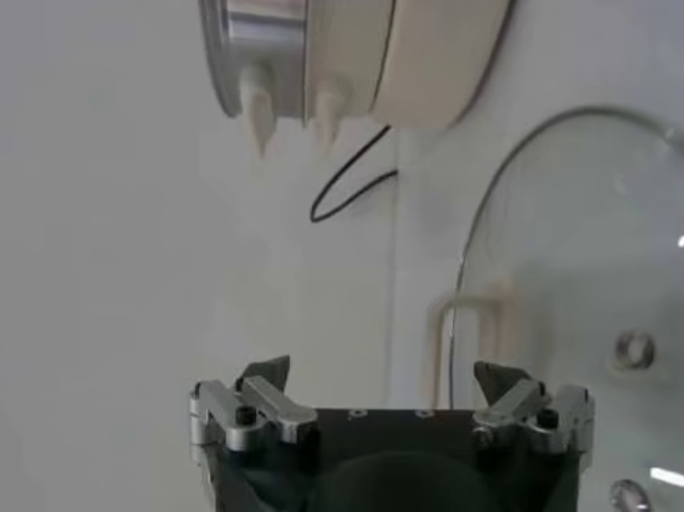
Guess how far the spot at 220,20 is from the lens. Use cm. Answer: About 31.2 centimeters.
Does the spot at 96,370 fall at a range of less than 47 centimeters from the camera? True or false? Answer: False.
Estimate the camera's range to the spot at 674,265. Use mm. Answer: About 204 millimeters.
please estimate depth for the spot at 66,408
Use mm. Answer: About 581 millimeters.
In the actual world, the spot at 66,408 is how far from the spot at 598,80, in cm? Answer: About 65.8 centimeters.
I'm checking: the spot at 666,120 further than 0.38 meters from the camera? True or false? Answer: False.
